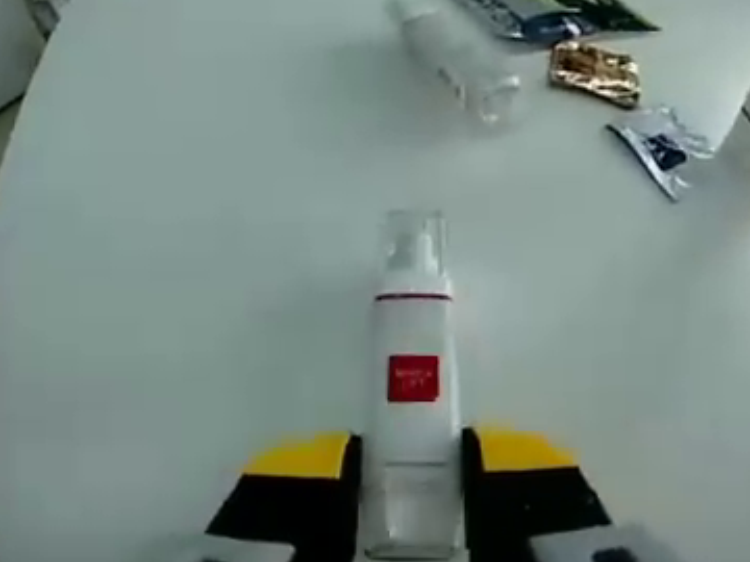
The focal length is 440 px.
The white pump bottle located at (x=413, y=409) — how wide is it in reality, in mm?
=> I'd say 23 mm.
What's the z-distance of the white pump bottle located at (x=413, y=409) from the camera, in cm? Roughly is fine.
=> 11 cm.
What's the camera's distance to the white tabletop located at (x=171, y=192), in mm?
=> It's about 221 mm away.
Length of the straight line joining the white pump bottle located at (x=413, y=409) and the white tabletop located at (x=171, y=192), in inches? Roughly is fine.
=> Somewhere around 7 in.
